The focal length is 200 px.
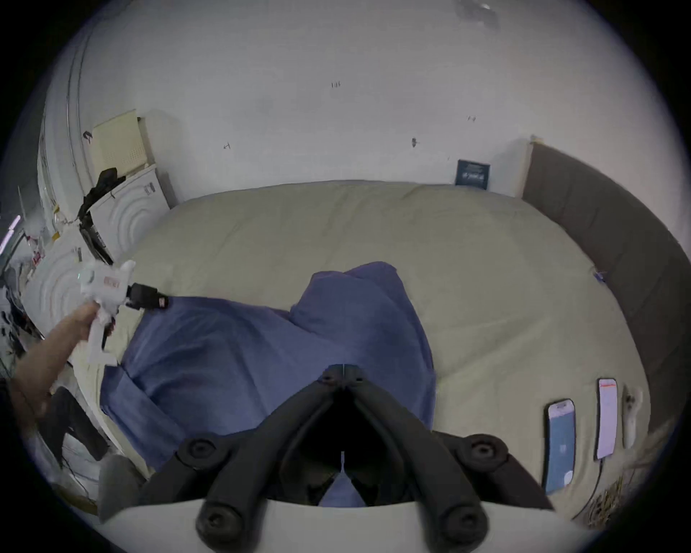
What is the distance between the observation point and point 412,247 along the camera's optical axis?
0.443 m

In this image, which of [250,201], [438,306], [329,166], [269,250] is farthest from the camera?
[329,166]

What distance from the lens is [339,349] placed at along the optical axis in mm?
272

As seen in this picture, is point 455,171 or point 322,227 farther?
point 455,171

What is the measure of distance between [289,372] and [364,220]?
17.14 inches

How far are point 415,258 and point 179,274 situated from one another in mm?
606

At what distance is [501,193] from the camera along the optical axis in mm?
813

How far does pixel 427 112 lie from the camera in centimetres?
65.8

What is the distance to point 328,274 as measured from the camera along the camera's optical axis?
1.269 ft

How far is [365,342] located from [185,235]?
76.4cm

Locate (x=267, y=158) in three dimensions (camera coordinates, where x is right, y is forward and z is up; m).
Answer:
(-0.403, 0.900, 0.617)

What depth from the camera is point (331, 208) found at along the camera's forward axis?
0.633 meters

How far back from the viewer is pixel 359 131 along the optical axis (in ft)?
2.535

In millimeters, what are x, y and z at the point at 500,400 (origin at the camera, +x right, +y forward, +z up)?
(214, 194, -170)

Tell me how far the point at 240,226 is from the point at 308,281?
380 millimetres

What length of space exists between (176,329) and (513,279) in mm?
698

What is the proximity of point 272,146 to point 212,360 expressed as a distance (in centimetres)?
99.8

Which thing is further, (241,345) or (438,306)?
(438,306)

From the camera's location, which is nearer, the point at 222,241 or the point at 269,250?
the point at 269,250

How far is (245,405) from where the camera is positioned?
0.222 meters

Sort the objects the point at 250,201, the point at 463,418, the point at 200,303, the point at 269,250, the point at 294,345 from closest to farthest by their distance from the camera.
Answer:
the point at 463,418 → the point at 294,345 → the point at 200,303 → the point at 269,250 → the point at 250,201

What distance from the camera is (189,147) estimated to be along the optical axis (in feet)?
2.790

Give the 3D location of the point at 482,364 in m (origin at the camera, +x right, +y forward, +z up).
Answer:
(0.199, 0.237, -0.127)
